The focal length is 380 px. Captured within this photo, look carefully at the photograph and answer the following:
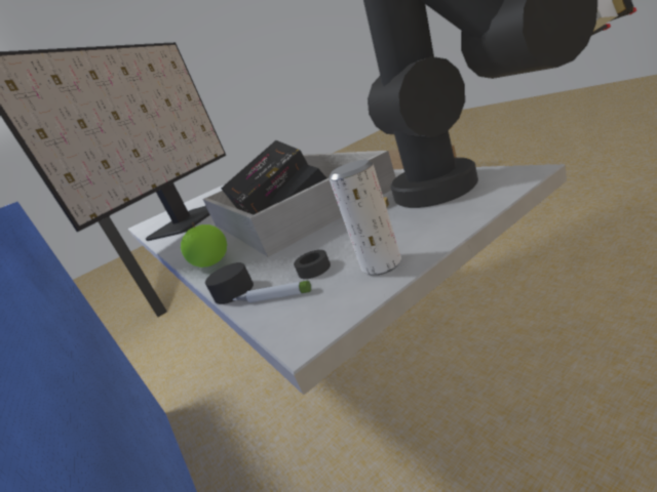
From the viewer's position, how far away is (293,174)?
0.794 meters

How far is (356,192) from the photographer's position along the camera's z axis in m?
0.421

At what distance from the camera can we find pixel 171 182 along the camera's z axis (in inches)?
44.04

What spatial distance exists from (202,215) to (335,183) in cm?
77.8

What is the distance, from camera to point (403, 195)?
0.623m

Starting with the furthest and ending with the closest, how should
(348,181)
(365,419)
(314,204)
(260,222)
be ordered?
(365,419)
(314,204)
(260,222)
(348,181)

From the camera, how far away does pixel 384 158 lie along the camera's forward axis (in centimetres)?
73.1

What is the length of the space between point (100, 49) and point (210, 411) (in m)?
1.287

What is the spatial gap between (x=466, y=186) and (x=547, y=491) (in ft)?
2.525

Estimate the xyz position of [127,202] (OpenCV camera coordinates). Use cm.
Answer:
(-51.7, -11.2, 97.9)

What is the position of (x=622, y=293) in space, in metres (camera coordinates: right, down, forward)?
(1.031, 0.167, 1.331)

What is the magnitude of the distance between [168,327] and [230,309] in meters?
2.039

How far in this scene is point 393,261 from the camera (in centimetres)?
46.0

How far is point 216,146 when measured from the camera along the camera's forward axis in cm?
131.8

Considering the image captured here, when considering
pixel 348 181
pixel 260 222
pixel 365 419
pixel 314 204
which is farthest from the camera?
pixel 365 419

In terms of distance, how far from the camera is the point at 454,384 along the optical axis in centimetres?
122.7

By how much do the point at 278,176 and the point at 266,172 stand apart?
0.088 ft

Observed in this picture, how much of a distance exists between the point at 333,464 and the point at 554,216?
1.628 meters

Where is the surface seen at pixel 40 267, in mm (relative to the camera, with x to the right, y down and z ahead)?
(-738, 54, 973)

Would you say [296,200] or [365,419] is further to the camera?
[365,419]

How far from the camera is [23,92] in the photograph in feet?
2.616

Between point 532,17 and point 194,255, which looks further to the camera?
point 194,255

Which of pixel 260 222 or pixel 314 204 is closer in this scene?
pixel 260 222
